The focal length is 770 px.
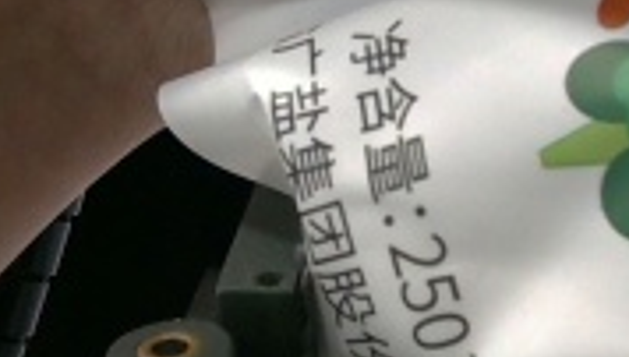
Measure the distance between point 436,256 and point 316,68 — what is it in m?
0.023

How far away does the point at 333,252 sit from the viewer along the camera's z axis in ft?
0.247

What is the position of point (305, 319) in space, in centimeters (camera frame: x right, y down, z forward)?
(-0.1, 1.5, 8.0)

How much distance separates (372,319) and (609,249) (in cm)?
2.3

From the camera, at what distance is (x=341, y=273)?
2.95 inches

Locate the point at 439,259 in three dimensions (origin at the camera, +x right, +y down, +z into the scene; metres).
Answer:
(0.012, 0.008, 0.071)

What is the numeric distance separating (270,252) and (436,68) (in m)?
0.027

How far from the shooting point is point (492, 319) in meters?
0.069

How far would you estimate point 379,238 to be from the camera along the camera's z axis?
0.073 m

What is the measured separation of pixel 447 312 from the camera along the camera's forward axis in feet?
0.232

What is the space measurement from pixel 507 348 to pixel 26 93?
0.112 meters

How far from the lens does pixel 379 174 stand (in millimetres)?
73

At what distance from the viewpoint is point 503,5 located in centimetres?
7.2

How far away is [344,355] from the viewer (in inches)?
3.10

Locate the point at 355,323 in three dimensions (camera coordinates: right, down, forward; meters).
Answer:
(0.004, 0.014, 0.075)

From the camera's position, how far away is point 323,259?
0.249 ft
